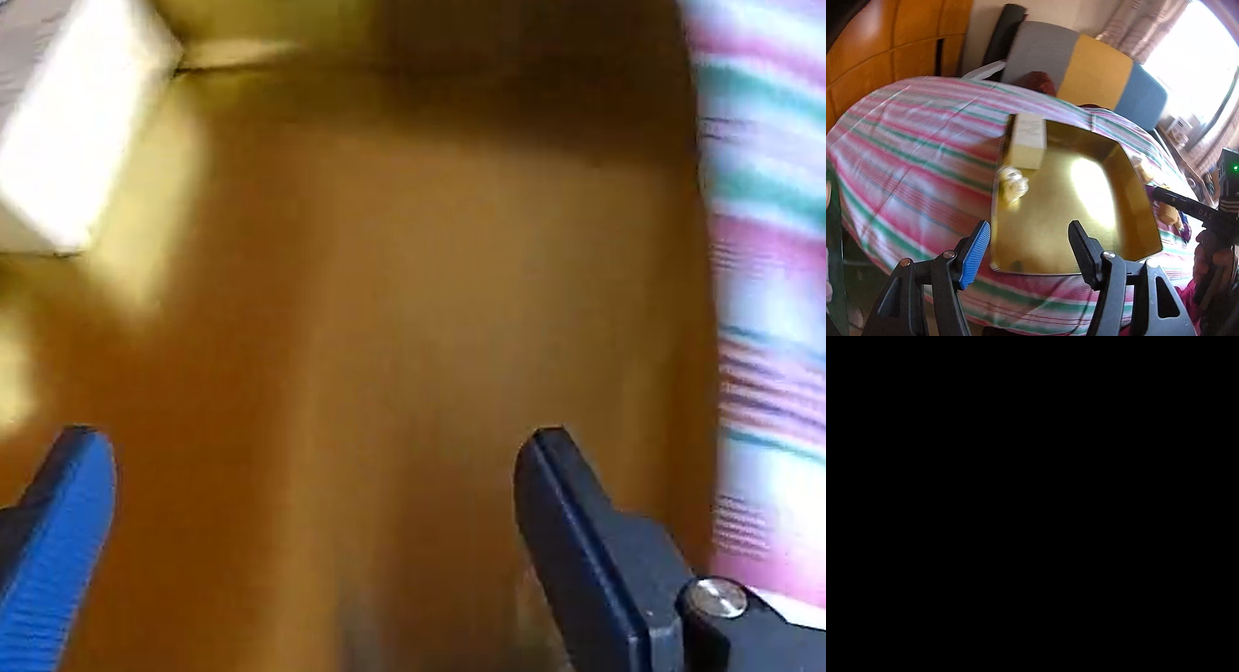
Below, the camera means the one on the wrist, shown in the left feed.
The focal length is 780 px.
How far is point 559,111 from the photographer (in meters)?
0.260

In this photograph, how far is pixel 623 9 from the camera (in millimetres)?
238

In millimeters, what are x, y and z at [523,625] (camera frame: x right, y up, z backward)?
(29, -74, -189)

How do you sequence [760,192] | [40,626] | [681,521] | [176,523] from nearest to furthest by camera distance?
[40,626], [681,521], [176,523], [760,192]

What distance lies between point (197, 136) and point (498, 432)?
16.0cm

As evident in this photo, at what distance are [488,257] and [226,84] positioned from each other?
13.2cm

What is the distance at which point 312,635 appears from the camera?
7.70 inches

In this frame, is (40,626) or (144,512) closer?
(40,626)

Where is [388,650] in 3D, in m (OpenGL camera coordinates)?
(-0.005, -0.081, -0.192)

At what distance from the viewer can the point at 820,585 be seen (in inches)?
7.19

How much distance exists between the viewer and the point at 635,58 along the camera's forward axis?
0.253m

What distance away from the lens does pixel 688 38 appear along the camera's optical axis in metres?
0.211

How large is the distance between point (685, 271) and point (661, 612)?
0.161 meters

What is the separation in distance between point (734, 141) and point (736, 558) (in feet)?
0.456

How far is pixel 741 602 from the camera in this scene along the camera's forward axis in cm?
8.0

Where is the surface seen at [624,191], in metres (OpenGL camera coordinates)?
(0.069, 0.045, -0.242)

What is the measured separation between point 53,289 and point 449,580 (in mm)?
169

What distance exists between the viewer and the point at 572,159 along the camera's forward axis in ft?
0.822

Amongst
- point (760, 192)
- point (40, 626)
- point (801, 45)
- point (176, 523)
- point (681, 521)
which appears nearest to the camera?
point (40, 626)

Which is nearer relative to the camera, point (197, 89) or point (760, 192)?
point (760, 192)

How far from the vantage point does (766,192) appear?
23.8 centimetres

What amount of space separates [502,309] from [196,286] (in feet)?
0.326

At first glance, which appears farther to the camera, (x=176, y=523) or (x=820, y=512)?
(x=176, y=523)
